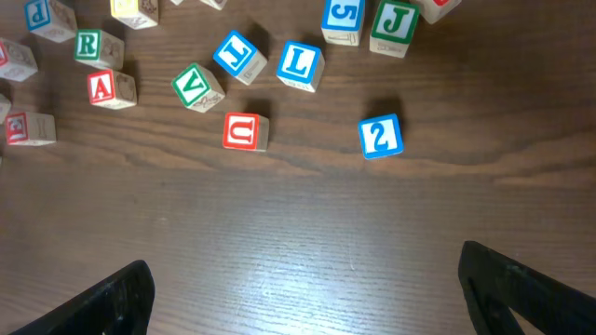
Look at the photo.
**Taking x to grow rightward, would the offset dx = x_centre - x_object for the block located at x=394, y=26 be negative or positive?**
negative

**If you were moving the block located at x=394, y=26 instead, would you move it right or left, as the camera sees it, to put it dead centre?**
left

